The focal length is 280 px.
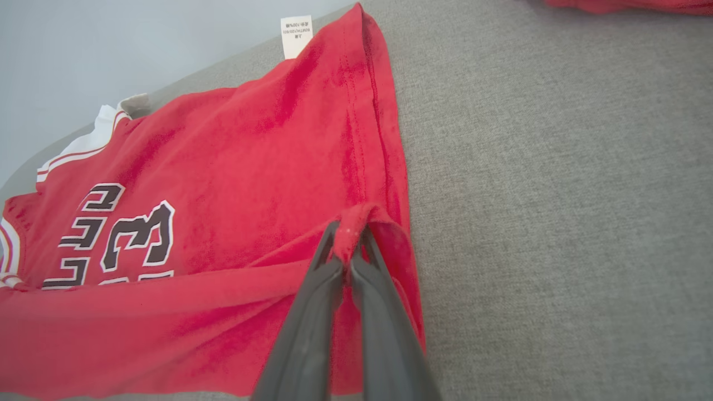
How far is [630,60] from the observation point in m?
0.142

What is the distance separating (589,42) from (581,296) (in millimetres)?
151

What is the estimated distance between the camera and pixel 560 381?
9.9 centimetres

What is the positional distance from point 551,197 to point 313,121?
144 mm

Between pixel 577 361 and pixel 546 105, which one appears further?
pixel 546 105

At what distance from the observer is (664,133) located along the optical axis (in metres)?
0.121

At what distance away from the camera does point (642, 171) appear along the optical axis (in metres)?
0.118

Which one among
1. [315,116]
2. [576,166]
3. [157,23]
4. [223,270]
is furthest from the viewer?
[157,23]

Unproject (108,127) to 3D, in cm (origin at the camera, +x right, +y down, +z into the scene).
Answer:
(-28.3, -10.6, 30.1)

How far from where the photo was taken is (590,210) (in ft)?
0.386

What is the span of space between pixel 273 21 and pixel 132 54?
0.260 meters

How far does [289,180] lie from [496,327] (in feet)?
0.449

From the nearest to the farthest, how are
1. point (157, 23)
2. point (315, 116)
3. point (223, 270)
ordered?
point (223, 270) → point (315, 116) → point (157, 23)

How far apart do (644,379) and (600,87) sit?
0.456ft

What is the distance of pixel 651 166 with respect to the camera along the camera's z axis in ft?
0.385

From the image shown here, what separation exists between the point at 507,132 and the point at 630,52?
8.7 cm

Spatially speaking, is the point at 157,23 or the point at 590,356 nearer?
the point at 590,356

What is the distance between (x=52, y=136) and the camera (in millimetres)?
580

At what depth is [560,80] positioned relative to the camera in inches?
5.85

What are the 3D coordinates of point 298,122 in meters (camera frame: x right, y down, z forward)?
(-0.041, -0.068, 0.189)

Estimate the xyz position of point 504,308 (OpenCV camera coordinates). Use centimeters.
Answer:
(6.1, 3.7, 11.3)

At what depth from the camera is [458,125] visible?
15.5 cm
